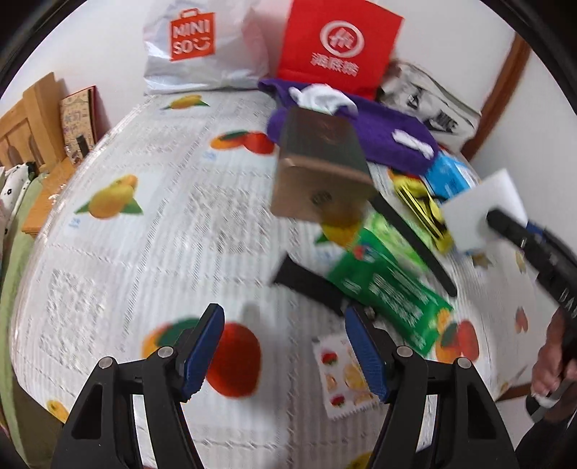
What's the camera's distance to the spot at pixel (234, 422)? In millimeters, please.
109 millimeters
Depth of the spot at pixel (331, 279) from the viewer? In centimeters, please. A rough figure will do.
17 centimeters
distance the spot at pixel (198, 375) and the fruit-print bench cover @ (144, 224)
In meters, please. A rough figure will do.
0.15 meters
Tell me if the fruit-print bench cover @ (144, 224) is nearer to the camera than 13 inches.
yes
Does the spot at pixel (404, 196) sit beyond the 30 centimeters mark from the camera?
no
